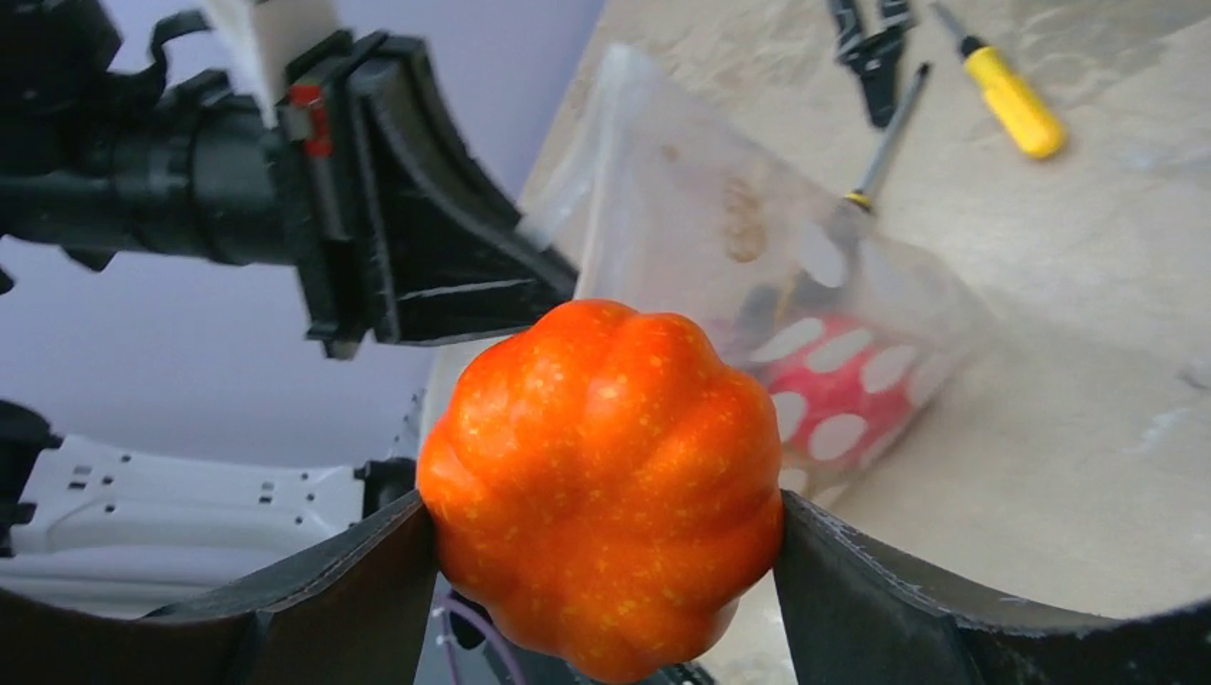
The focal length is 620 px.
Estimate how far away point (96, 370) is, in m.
0.612
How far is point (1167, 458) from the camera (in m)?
0.259
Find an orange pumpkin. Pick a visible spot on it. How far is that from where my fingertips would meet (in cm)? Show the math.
Where the fingertips would meet: at (606, 503), depth ≈ 14.6 cm
Orange pumpkin: at (603, 453), depth ≈ 11.1 cm
Ahead = object depth − fingertip depth = 11.1 − 14.6 = -3.5 cm
Right of the fingertips ≈ 0.0 cm
Down from the fingertips ≈ -1.8 cm
Distance = √(ahead² + right² + down²) = √((-3.5)² + 0.0² + (-1.8)²) = 3.9 cm
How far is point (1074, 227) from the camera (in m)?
0.310
